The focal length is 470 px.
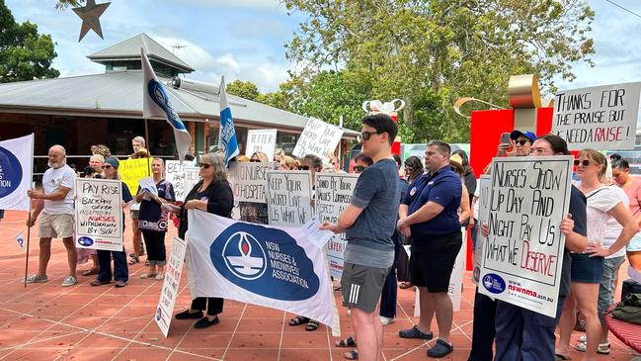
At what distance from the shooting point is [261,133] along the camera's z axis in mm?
8859

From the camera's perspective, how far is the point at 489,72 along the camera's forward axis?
23359mm

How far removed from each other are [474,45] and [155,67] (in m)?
17.0

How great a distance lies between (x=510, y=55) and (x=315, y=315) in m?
22.9

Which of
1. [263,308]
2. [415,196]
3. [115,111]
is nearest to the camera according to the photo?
[415,196]

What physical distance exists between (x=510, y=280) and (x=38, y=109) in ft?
60.9

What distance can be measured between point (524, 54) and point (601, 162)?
2264 cm

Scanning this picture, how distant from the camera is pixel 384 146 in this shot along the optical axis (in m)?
3.36

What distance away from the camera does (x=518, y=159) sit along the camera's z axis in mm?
3150

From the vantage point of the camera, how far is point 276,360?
4125 mm

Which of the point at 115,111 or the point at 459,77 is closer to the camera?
the point at 115,111

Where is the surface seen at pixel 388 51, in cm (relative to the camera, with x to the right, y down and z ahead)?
(361, -680, 2481)

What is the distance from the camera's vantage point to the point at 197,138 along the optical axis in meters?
20.2

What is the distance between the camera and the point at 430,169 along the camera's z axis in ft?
14.2

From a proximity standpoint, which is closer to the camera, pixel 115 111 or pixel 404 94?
pixel 115 111

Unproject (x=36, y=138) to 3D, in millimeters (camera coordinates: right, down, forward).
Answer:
(-12850, -1874, 21172)

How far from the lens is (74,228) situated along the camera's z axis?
6.48m

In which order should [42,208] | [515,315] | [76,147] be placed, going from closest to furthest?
[515,315]
[42,208]
[76,147]

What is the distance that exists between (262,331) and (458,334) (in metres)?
2.02

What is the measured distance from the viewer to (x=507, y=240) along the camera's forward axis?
3188 millimetres

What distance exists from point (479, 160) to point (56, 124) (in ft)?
67.5

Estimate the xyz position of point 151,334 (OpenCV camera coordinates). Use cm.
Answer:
(-170, 155, 472)
